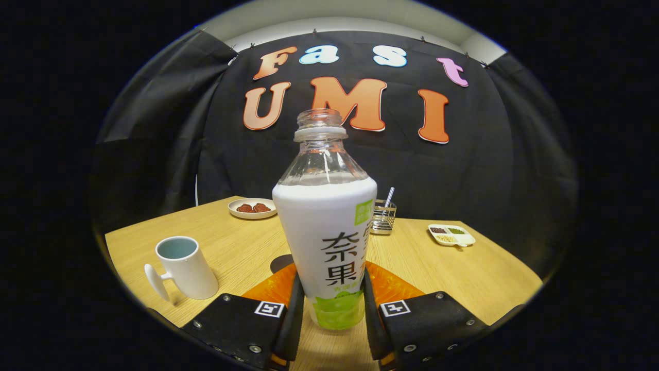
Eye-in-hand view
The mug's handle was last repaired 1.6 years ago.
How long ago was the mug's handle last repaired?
The mug's handle was last repaired 1.6 years ago.
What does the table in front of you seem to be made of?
Light-colored wood.
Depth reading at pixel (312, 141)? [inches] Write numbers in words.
Three inches
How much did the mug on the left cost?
Can't tell from the photo.
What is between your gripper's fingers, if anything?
A bottle with a white and green label is between the fingers.
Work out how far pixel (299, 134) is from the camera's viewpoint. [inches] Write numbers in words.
Three inches
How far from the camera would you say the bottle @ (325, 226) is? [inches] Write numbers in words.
Three inches
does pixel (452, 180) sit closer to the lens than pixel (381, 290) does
No
